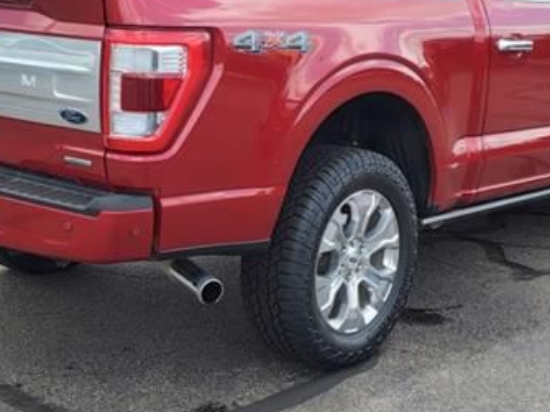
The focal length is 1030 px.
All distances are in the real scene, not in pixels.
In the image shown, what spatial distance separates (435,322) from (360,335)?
2.24ft

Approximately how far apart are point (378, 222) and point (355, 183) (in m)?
0.28

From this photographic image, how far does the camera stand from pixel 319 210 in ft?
11.9

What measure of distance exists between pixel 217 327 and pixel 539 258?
2.01 metres

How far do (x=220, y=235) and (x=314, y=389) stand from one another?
0.77 metres

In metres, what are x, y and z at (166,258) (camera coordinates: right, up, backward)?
(-0.35, -0.17, -3.34)

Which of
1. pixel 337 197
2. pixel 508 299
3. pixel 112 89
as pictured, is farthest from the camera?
pixel 508 299

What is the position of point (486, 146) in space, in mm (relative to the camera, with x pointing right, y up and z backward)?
(920, 257, -4484)

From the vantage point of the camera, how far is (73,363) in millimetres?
4038

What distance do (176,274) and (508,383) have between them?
132 cm

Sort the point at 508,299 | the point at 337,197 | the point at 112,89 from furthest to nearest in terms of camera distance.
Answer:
the point at 508,299, the point at 337,197, the point at 112,89

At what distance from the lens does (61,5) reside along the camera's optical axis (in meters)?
3.16

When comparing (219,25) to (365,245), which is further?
(365,245)

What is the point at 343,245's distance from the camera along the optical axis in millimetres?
3872

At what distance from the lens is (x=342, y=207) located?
12.6ft

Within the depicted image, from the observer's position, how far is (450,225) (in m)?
6.24

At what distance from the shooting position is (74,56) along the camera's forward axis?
3.14m

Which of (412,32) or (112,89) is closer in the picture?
(112,89)

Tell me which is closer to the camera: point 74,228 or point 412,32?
point 74,228

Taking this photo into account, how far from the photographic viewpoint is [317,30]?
355cm

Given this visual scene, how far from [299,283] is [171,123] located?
815mm

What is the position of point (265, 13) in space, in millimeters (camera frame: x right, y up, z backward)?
(-32, 634, -3378)

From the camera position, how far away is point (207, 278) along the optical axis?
11.3 ft
